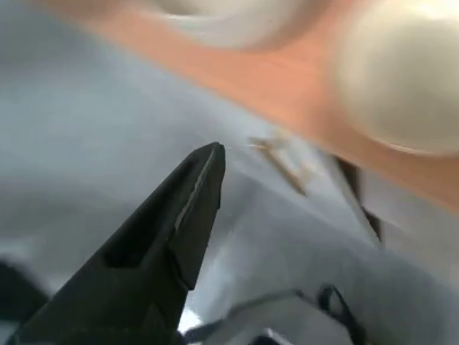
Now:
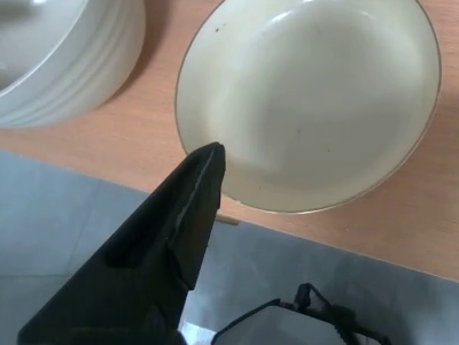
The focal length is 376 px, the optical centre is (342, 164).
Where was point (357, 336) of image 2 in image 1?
[366, 343]
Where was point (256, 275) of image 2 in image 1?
[283, 263]
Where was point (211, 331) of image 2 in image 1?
[228, 307]
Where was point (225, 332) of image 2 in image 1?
[241, 311]
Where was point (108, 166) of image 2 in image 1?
[256, 97]
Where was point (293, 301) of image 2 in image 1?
[313, 297]
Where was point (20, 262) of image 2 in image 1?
[106, 182]
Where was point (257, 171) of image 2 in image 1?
[377, 125]
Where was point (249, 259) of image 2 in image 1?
[281, 247]
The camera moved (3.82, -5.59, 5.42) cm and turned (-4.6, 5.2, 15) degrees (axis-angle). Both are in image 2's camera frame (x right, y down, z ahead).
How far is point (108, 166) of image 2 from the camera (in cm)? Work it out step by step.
Match in image 1: (256, 97)
Lens distortion: small
Corrected for the turn = (256, 97) rotated by (4.6, -5.2, -15) degrees = (199, 94)
Disparity in x = 199 - 108 = 91 px
Pixels from centre = 199 - 342 = -143 px
Depth = (focal length * move right - pixels from centre * move ahead) / disparity = (376 * 3.82 - (-143) * 5.42) / 91 = (1436.32 - (-775.06)) / 91 = 2211.38 / 91 = 24.3 cm
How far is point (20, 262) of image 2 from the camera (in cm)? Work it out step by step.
Match in image 1: (106, 182)
Lens distortion: too large to triangulate
Estimated depth ≈ 57.9 cm
